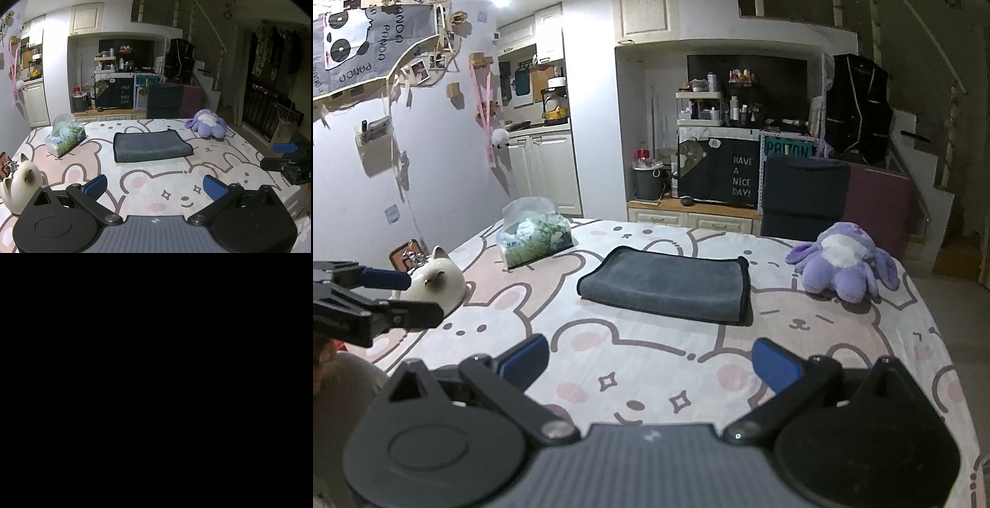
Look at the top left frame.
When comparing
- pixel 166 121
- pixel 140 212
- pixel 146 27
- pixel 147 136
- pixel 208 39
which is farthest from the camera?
pixel 208 39

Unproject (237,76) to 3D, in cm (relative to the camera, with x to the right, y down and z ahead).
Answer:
(185.3, -146.7, 262.1)

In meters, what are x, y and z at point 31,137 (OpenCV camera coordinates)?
(-0.663, -0.027, 0.569)

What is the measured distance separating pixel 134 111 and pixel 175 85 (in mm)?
1070

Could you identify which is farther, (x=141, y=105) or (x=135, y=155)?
(x=141, y=105)

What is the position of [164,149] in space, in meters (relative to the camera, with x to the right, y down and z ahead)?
(0.037, 0.029, 0.558)

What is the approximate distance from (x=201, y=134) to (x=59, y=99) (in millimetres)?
2190

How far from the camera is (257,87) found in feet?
7.791

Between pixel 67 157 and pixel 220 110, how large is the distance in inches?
124.79

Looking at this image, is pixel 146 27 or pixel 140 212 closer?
pixel 140 212

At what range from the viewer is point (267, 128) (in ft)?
7.458

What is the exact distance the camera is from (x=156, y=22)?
1627 mm

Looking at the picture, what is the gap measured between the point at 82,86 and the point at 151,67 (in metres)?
1.293

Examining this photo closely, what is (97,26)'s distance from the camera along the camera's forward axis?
1.420m

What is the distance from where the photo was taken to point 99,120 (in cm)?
224.3

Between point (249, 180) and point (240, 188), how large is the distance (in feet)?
1.647

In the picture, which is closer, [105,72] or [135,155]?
[135,155]

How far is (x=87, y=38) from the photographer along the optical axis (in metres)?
1.767

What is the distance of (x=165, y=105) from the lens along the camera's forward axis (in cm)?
147.3

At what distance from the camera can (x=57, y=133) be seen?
47.6 centimetres

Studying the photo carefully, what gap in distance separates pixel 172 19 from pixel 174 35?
0.298 meters

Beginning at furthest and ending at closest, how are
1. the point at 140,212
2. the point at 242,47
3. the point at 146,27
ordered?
the point at 242,47 > the point at 146,27 > the point at 140,212

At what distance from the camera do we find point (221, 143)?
678 mm
